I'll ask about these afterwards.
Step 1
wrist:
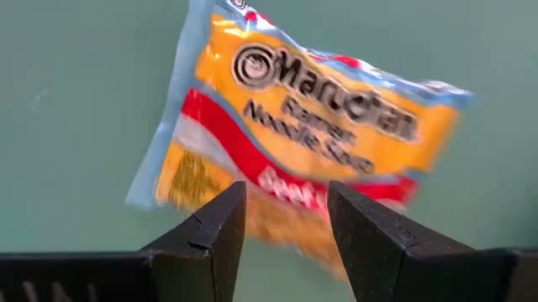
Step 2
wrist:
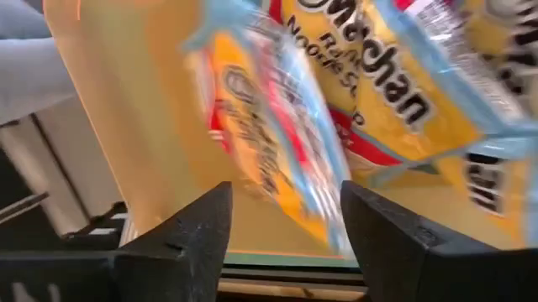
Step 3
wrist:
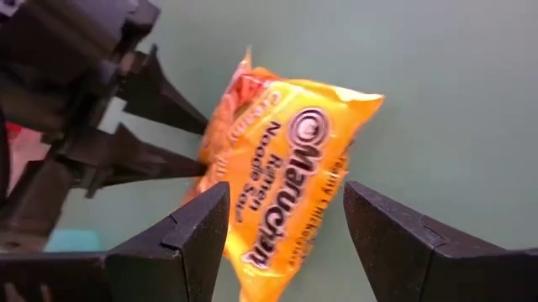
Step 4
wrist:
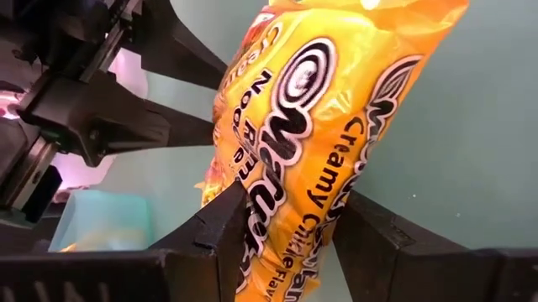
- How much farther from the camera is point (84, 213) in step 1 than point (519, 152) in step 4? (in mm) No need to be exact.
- 108 mm.
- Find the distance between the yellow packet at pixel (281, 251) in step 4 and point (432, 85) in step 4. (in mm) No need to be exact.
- 84 mm.
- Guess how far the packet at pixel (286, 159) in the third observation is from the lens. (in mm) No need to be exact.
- 153 mm.
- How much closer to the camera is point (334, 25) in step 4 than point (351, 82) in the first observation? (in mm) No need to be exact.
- 52 mm.
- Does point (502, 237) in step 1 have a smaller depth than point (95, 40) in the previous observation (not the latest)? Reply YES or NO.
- NO.
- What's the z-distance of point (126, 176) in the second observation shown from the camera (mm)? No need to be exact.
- 223 mm.
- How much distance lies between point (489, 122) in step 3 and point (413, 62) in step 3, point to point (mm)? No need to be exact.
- 54 mm.
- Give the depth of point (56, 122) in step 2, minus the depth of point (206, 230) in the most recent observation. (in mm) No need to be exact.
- 1224 mm.
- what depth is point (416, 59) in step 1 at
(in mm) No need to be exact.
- 149 mm.
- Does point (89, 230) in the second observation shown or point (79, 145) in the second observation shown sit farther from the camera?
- Point (79, 145) in the second observation shown.
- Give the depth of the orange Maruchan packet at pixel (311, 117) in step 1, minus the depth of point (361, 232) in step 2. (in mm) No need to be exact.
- 35 mm.
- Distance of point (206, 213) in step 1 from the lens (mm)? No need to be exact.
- 77 mm.
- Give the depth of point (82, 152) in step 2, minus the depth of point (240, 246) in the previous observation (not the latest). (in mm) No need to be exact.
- 1152 mm.
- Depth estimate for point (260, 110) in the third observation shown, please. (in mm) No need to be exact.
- 168 mm.
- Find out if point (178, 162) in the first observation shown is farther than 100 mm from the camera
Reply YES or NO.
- YES.
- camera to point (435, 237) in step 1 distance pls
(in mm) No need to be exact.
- 63 mm.
